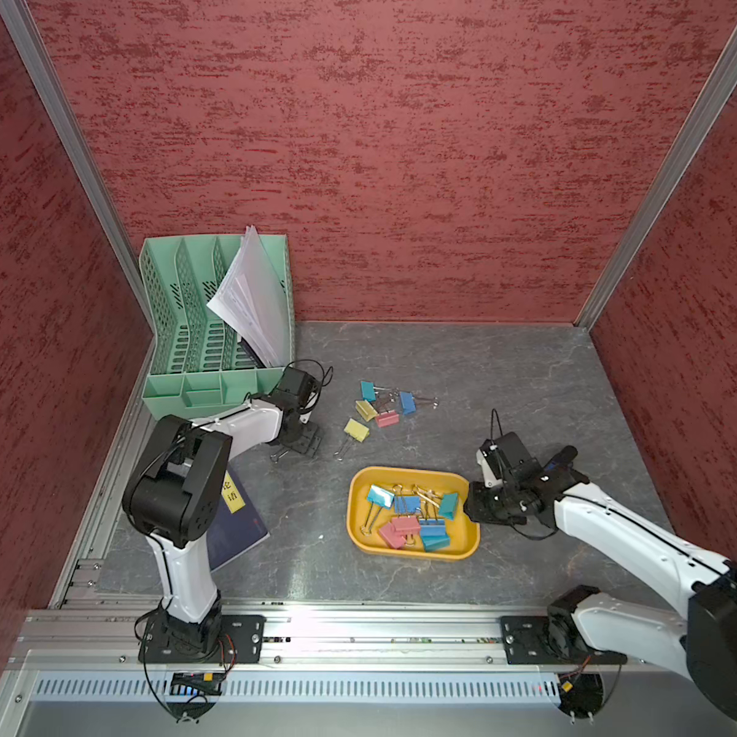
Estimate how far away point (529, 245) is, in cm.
107.6
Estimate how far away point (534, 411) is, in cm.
106.2
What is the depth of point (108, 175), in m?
0.942
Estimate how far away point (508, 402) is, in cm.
107.5
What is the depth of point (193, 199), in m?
0.981
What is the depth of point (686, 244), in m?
0.896
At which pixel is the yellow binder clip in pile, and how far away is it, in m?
(363, 408), 1.034 m
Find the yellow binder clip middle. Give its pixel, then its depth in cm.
(355, 430), 100.5 cm
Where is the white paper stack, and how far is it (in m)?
(253, 299), 0.961 m
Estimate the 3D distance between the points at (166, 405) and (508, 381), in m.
0.819
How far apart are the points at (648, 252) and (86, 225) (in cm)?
123.9
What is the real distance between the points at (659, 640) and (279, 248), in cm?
96.6
